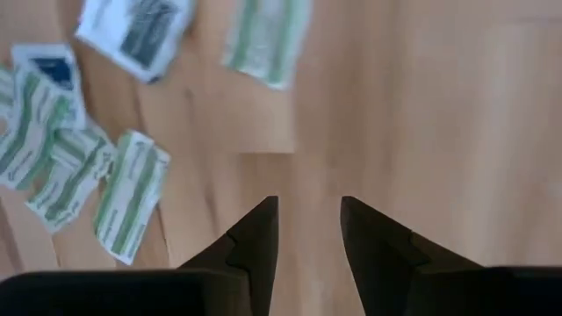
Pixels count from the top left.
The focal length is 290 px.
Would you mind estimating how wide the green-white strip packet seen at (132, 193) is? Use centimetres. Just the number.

3.5

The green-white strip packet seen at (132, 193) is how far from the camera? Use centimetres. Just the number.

17.8

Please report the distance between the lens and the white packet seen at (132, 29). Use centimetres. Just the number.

14.9

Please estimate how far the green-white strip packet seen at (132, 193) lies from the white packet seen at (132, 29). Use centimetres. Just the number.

9.6

